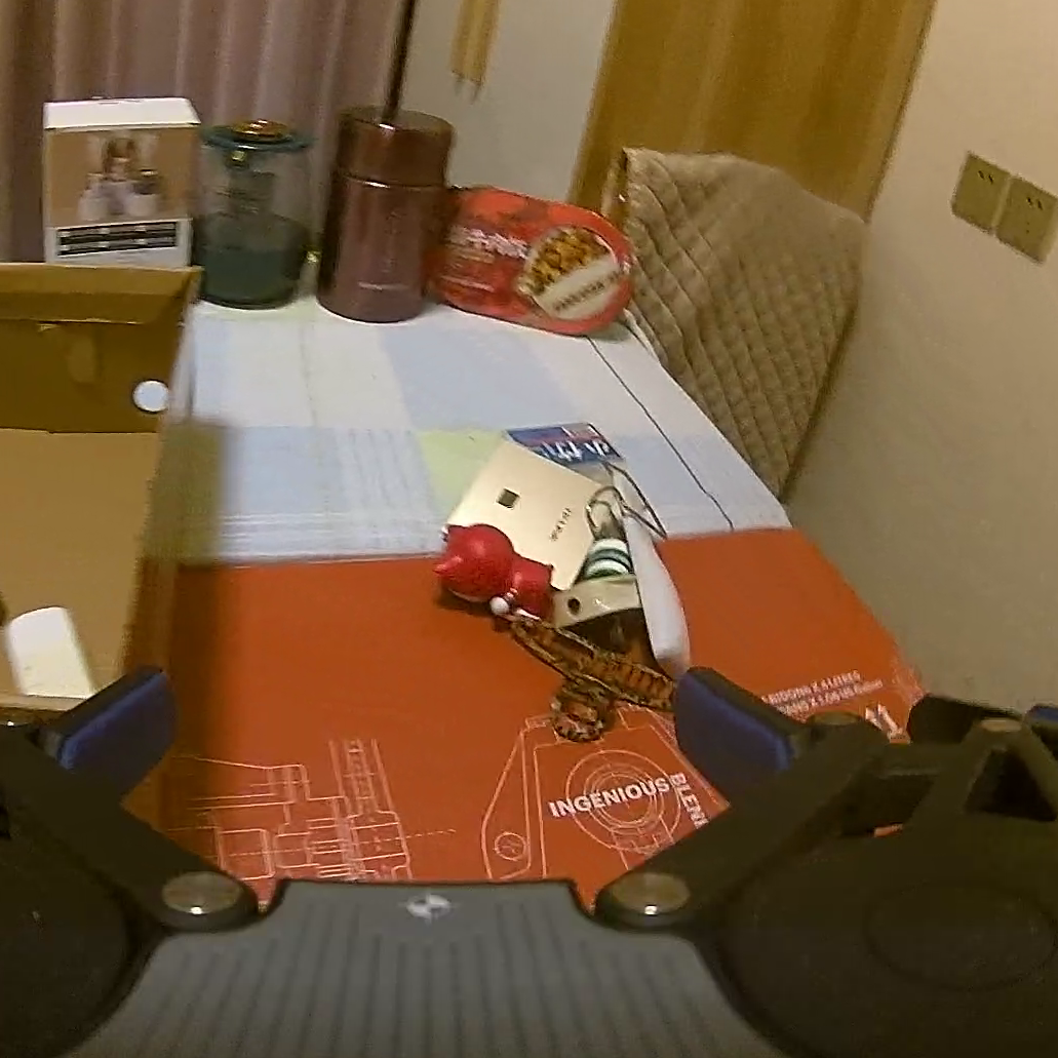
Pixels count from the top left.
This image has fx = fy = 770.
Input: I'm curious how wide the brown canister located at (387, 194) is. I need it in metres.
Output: Around 0.113 meters
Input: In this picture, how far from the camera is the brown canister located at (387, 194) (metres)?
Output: Around 0.662 meters
